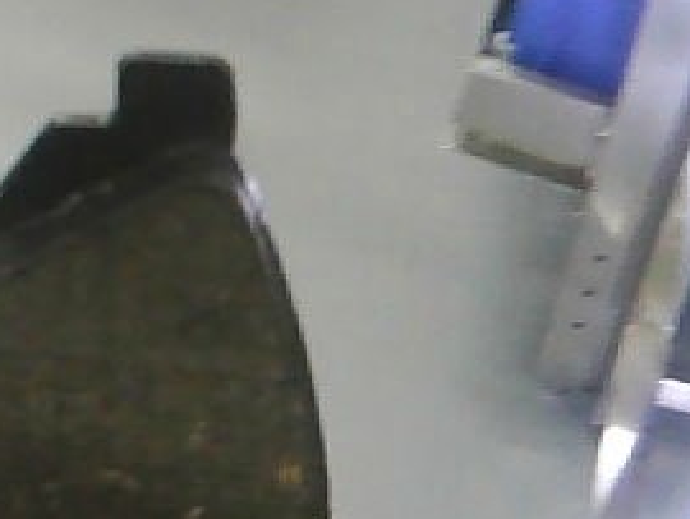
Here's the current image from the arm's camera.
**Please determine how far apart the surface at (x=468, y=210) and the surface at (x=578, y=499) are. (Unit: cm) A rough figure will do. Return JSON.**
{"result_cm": 42}

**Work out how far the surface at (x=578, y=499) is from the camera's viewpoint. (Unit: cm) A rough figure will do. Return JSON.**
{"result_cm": 138}

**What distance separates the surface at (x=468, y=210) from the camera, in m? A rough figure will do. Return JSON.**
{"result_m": 1.65}

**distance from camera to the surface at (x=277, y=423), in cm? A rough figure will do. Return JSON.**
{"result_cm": 11}

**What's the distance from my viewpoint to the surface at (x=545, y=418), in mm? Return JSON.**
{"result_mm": 1425}

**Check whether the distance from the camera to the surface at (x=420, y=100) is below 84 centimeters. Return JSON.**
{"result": false}

